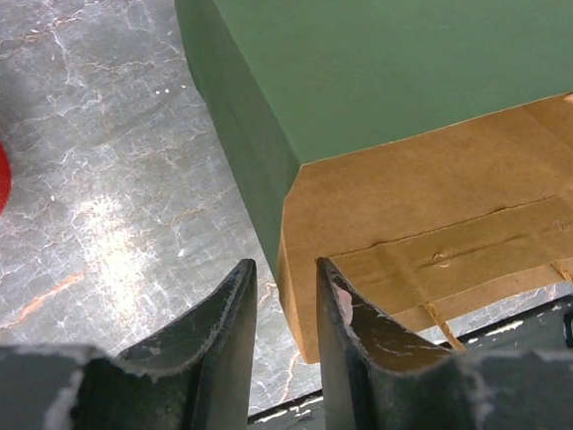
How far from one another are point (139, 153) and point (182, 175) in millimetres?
37

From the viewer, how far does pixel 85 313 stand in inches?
13.61

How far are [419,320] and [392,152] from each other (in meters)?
0.116

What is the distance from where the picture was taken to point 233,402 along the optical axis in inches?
3.48

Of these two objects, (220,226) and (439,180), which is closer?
(439,180)

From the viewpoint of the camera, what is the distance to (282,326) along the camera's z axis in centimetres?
38.6

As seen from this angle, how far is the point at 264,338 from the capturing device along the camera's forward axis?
38.3 cm

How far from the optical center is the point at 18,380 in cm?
3.2

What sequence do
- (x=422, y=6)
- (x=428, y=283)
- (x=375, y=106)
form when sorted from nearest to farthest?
(x=375, y=106) → (x=422, y=6) → (x=428, y=283)

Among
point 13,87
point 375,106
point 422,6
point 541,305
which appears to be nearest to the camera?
point 375,106

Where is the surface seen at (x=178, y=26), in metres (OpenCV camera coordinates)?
(-0.083, -0.144, 0.329)

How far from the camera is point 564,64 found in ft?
0.456

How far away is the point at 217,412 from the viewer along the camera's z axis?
70 millimetres

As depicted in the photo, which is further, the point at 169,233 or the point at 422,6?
the point at 169,233

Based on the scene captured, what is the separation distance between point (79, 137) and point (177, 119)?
7.6 centimetres

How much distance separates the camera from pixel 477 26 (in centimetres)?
14.8

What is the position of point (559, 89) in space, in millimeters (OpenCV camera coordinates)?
(86, -39, 133)

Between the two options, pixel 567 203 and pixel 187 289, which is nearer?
pixel 567 203

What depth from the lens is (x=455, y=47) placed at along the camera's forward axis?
0.142 meters

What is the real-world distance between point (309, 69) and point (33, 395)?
0.394 ft

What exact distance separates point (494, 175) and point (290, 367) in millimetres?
242

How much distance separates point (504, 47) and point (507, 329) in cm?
38.4

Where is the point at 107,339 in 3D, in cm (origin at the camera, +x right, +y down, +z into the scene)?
(-14.6, 10.2, 35.2)
